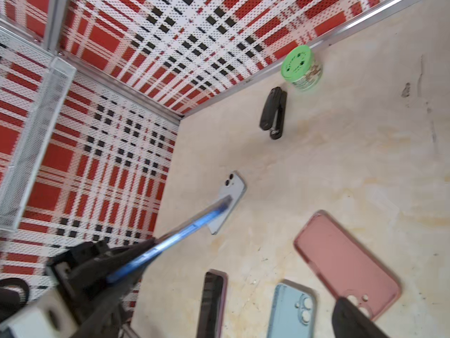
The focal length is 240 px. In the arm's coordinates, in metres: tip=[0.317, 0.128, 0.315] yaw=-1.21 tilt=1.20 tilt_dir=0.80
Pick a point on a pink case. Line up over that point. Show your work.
Pink case: pixel (344, 265)
Where the gripper would land: (415, 323)
Offset right in the picture ≈ -0.062 m
Offset up in the picture ≈ 0.070 m
Picture right, in the arm's axes = (cos(yaw), sin(yaw)) = (cos(-1.21), sin(-1.21)) = (0.353, -0.936)
Picture up, in the arm's axes = (-sin(yaw), cos(yaw)) = (0.936, 0.353)
Move = offset right · picture right + offset up · picture up = -0.062 · (0.353, -0.936) + 0.070 · (0.936, 0.353) = (0.044, 0.083) m
Target = tip + move = (0.317, 0.128) + (0.044, 0.083) = (0.361, 0.211) m
Length of the move = √(0.044² + 0.083²) = 0.094 m
Lined up before moving (within 0.02 m)? 0.094 ≥ 0.02, so no
